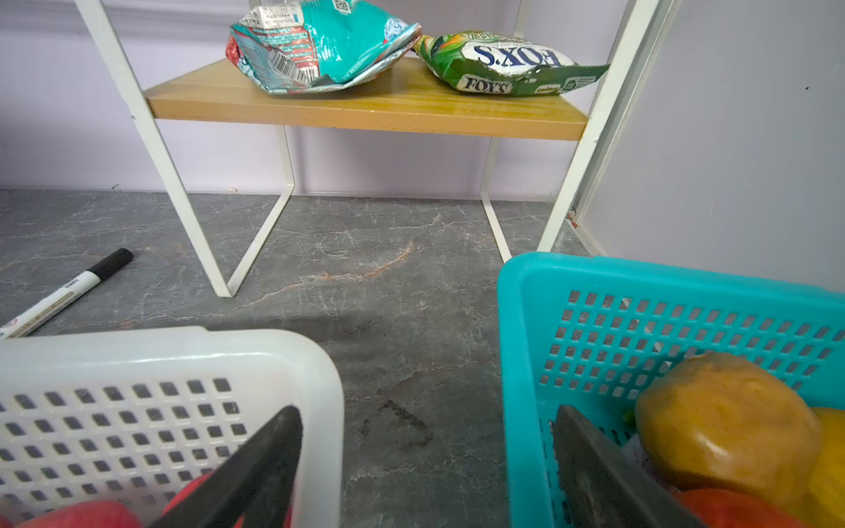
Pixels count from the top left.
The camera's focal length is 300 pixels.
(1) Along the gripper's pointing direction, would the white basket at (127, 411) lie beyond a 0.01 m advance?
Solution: yes
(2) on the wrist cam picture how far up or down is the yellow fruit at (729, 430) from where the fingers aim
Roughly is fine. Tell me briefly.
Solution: Should be 0.04 m down.
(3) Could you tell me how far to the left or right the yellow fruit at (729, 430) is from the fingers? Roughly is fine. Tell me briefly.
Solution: 0.14 m to the right, approximately.
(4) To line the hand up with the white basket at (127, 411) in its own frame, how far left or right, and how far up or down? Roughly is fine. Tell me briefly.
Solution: Move 0.13 m to the left and 0.03 m down.
